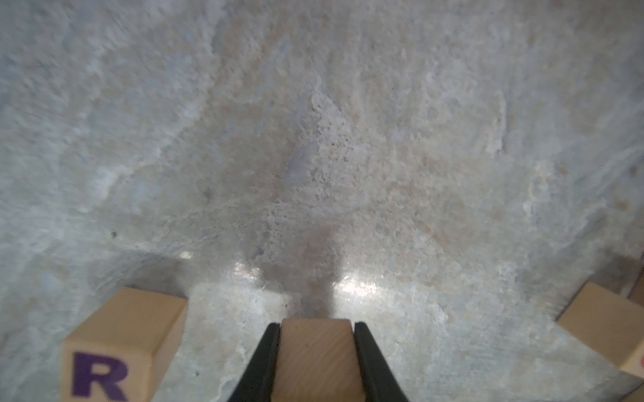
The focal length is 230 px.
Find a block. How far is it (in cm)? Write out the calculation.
Position in the image: (316, 366)
Endpoints: (276, 360), (358, 360)
Apparent size = 358 − 276 = 82 px
Physical size ≈ 2.7 cm
Depth = focal length × physical size / apparent size = 230 × 2.7 / 82 = 7.6 cm
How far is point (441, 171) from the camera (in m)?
0.103
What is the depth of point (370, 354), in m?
0.074
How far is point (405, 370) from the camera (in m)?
0.134
